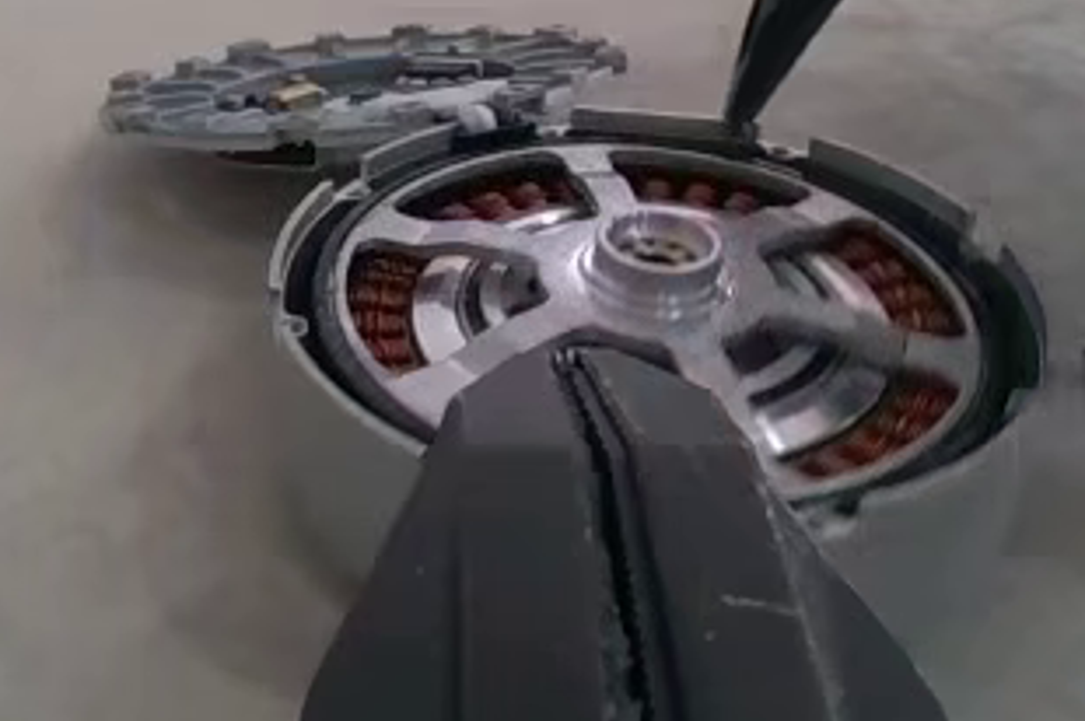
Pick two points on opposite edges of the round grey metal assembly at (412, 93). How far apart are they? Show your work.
Actual span ≈ 8.5 cm
Edge pixels: (106, 122), (605, 76)
Span in the image = √((605 - 106)² + (122 - 76)²) = 501 px
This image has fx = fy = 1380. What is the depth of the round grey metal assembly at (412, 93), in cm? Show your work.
Depth = focal length · actual span / span in the image = 1380 · 8.5 / 501 = 23.4 cm
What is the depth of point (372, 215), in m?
0.18
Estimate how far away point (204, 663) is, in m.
0.15
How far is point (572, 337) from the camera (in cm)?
16.2
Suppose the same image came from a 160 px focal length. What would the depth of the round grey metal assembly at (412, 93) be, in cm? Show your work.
Depth = focal length · actual span / span in the image = 160 · 8.5 / 501 = 2.7 cm
